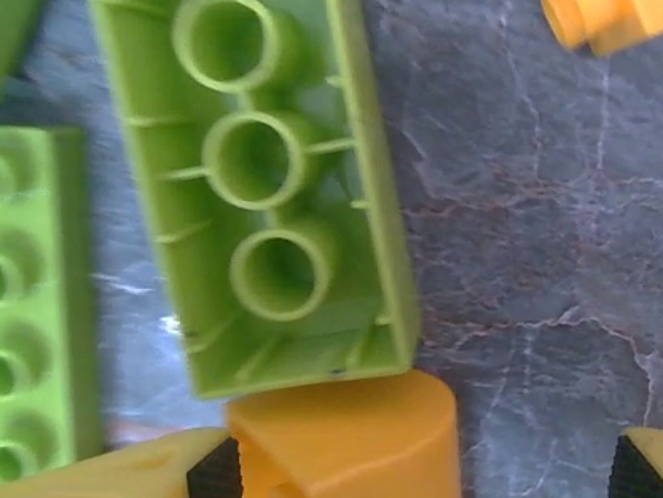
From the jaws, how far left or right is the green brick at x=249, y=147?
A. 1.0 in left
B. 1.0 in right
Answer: A. 1.0 in left
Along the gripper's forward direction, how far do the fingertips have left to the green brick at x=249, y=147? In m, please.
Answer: 0.017 m.
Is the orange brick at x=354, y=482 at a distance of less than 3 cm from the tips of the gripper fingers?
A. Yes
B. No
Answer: A. Yes
